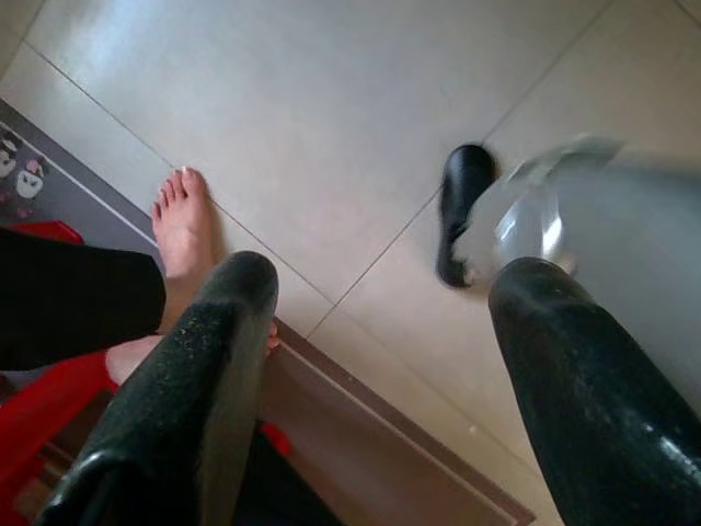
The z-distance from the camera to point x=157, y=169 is 0.65 m.
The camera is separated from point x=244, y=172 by 0.63 m.
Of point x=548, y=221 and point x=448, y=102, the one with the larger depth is point x=448, y=102.
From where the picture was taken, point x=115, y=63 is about 0.62 m away.
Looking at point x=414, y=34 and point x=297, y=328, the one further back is point x=297, y=328.
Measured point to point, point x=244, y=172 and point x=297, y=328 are 0.24 m apart.
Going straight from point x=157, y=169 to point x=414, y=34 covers 0.40 m.
